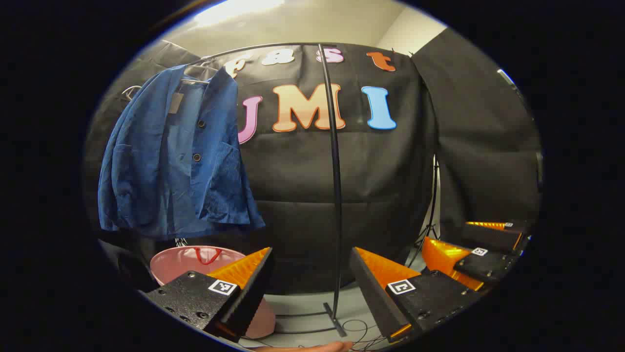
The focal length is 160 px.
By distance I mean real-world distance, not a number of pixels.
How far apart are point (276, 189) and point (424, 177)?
73.4 cm

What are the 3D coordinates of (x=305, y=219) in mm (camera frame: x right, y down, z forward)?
(-29, 206, 656)

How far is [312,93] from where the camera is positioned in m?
0.659

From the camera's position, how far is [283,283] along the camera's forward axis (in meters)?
0.669

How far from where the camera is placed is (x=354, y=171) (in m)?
0.685

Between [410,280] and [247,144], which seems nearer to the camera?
[410,280]

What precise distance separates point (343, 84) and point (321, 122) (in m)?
0.297

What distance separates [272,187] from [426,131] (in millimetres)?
831

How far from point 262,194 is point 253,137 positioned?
303mm

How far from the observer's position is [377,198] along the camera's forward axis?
665 millimetres

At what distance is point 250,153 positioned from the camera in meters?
0.670

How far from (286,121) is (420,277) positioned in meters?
0.727

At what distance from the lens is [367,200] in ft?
2.214

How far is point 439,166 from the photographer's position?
22.56 inches

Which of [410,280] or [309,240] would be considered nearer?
[410,280]

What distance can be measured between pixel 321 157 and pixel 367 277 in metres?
0.600

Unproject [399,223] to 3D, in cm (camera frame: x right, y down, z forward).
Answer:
(43.7, 25.8, 66.0)

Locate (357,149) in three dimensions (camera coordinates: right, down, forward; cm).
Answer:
(20.7, -14.7, 68.5)

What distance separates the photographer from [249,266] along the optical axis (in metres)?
0.097

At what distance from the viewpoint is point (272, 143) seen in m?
0.667
